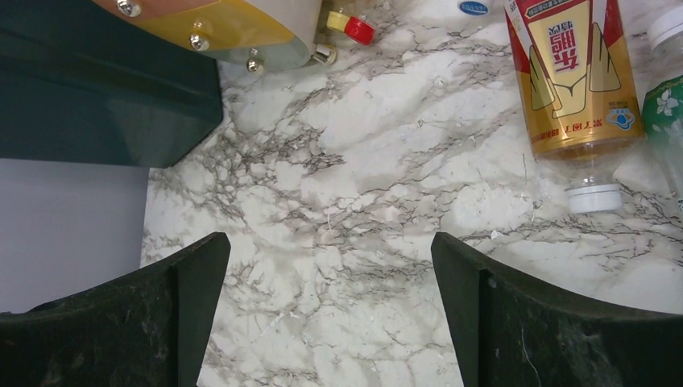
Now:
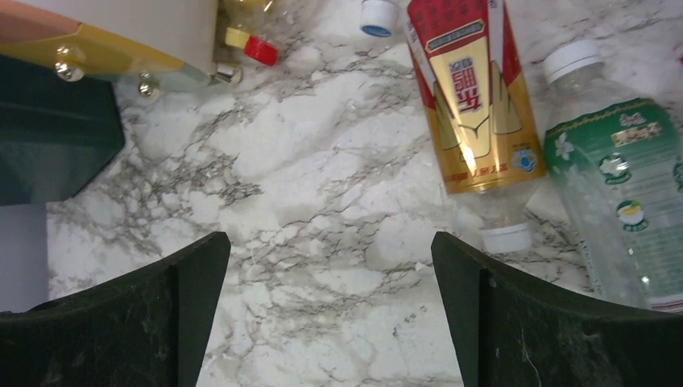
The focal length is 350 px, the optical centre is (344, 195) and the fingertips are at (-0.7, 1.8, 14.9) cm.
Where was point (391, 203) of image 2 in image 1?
[471, 173]
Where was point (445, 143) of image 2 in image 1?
[537, 103]
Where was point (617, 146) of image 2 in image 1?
out of view
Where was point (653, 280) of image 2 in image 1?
out of view
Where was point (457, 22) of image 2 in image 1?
out of view
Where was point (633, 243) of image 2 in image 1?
out of view
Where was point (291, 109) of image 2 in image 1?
[380, 86]
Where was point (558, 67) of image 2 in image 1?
[665, 29]
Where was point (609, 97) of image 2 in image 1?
out of view
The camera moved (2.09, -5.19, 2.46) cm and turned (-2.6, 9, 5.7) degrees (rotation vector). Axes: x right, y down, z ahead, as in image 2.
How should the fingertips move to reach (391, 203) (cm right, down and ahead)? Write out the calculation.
Match in image 1: (471, 173)
Lens distortion: small
Without the rotation = (471, 173) rotated by (2.6, -9, -5.7) degrees = (409, 149)
Disparity in y = 149 - 203 = -54 px
Pixels from centre = 149 - 195 = -46 px
Depth = (focal length × move down - pixels from centre × move ahead) / disparity = (350 × (-5.19) - (-46) × 2.46) / (-54) = (-1816.5 - (-113.16)) / (-54) = -1703.34 / (-54) = 31.5 cm
Right of the camera = (x - centre x) × depth / focal length = (391 - 344) × 31.5 / 350 = 4.2 cm
Down from the camera = (y - centre y) × depth / focal length = (203 - 195) × 31.5 / 350 = 0.7 cm
From the fingertips = (right, down, depth) - fingertips = (4.2, 0.7, 31.5) - (-0.7, 1.8, 14.9) = (4.9, -1.1, 16.6) cm
Between the fingers? no
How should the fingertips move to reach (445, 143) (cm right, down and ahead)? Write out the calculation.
Match in image 1: (537, 103)
Lens distortion: small
Without the rotation = (537, 103) rotated by (2.6, -9, -5.7) degrees = (463, 77)
Disparity in y = 77 - 143 = -66 px
Pixels from centre = 77 - 195 = -118 px
Depth = (focal length × move down - pixels from centre × move ahead) / disparity = (350 × (-5.19) - (-118) × 2.46) / (-66) = (-1816.5 - (-290.28)) / (-66) = -1526.22 / (-66) = 23.1 cm
Right of the camera = (x - centre x) × depth / focal length = (445 - 344) × 23.1 / 350 = 6.7 cm
Down from the camera = (y - centre y) × depth / focal length = (143 - 195) × 23.1 / 350 = -3.4 cm
From the fingertips = (right, down, depth) - fingertips = (6.7, -3.4, 23.1) - (-0.7, 1.8, 14.9) = (7.4, -5.2, 8.2) cm
Between the fingers? no
